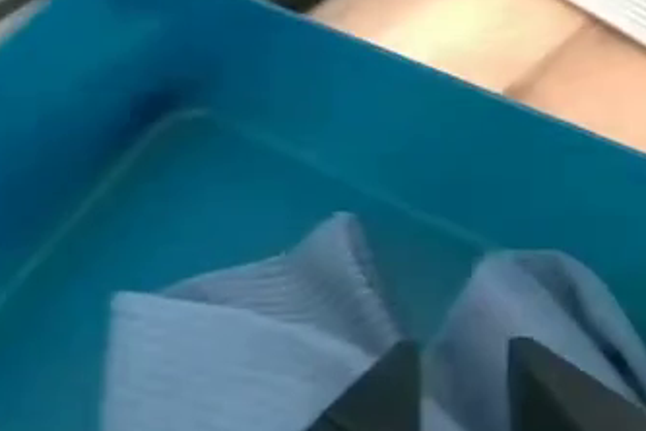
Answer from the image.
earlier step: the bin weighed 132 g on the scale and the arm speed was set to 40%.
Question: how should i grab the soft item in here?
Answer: pinch a raised fold and lift gently

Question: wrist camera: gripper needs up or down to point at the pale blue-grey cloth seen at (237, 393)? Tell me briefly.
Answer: Down, in the camera frame.

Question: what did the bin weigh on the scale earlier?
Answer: it weighed 132 g.

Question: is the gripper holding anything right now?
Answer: its dark fingers are apart and right over the fabric, but i can't tell if they're touching it.

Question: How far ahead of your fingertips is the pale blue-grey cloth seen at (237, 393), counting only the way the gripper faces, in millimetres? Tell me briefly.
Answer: 63mm.

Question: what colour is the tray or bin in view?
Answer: it's a deep teal blue.

